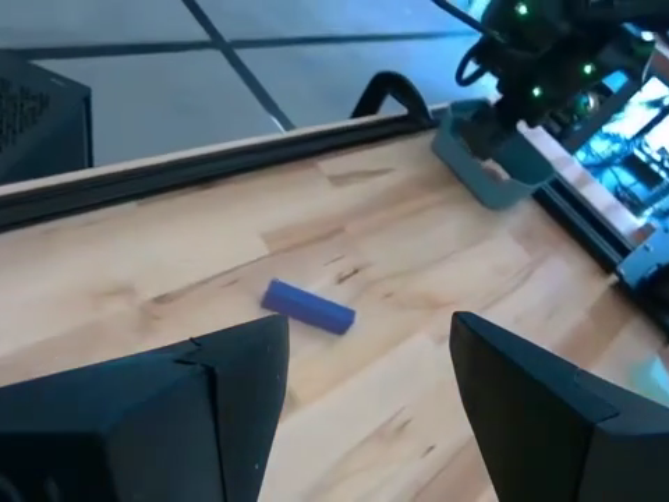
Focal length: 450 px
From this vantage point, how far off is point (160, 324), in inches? Approximately 13.2 inches.
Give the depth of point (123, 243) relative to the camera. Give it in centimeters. Maybe 36.3 centimeters.
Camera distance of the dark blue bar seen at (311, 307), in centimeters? The camera is 37.2 centimeters from the dark blue bar seen at (311, 307).
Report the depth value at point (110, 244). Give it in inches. Roughly 14.1 inches.
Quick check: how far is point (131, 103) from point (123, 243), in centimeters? Close to 153.0 centimeters.
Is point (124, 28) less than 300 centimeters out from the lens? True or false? True
